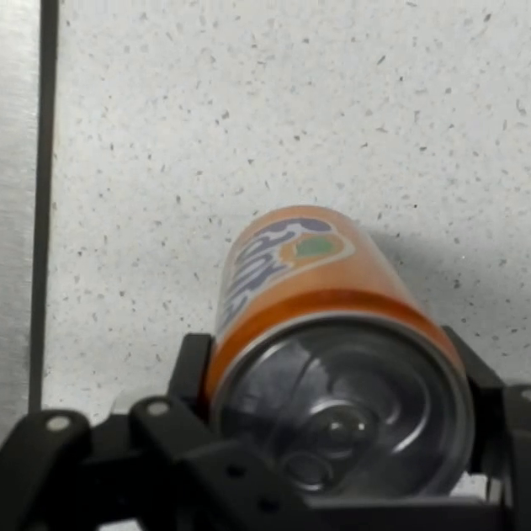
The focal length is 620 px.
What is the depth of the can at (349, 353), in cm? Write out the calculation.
Real size ≈ 5.2 cm
Opposite edges: (212, 353), (456, 353)
Size in pixels = 456 - 212 = 244 px
Distance from the camera = focal length × real size / size in pixels = 620 × 5.2 / 244 = 13.2 cm
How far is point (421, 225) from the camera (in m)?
0.262
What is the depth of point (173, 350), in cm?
30.0
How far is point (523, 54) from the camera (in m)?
0.234
